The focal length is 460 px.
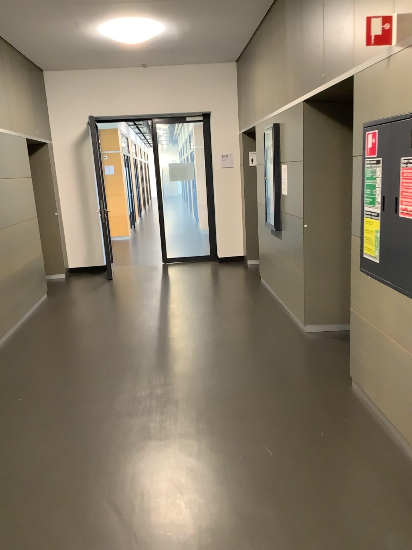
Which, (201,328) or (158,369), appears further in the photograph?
(201,328)

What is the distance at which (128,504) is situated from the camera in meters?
2.22

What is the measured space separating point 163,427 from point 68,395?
880 millimetres

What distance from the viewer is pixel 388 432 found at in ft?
8.70

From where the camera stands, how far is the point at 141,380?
352 centimetres

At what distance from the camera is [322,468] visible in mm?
2395

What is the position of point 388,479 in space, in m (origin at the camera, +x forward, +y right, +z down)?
(2.30, 0.92, 1.05)

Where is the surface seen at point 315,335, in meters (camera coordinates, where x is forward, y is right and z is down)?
(4.26, 1.03, 0.62)

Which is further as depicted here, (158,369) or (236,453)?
(158,369)

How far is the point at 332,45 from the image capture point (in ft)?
9.96

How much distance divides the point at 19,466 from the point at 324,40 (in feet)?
11.0

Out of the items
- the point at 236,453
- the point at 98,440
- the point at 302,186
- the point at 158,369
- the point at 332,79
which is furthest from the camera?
the point at 302,186

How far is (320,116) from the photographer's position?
3.92 metres

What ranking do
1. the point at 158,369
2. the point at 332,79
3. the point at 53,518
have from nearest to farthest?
the point at 53,518 → the point at 332,79 → the point at 158,369

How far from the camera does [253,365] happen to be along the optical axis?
3678 millimetres

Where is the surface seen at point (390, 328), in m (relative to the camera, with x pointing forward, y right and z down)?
(2.56, 1.04, 0.33)

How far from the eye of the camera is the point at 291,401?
10.1ft

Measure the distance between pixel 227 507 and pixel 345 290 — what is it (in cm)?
262

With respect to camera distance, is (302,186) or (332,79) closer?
(332,79)

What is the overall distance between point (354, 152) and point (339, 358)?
1.76m

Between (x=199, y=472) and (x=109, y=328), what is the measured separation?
253cm

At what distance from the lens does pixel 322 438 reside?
265 cm

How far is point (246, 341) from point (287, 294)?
2.86ft
